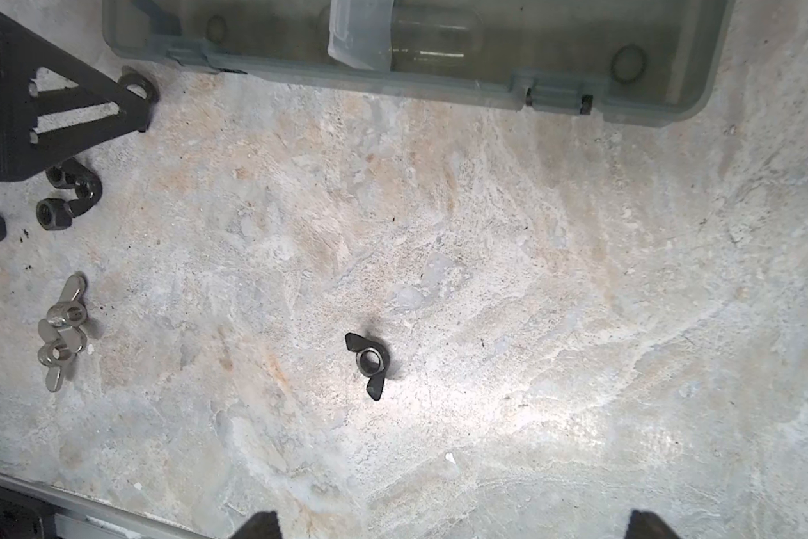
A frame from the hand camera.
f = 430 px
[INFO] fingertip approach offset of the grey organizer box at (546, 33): 18 cm
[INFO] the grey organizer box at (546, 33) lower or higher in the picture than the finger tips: higher
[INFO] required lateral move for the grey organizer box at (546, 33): right
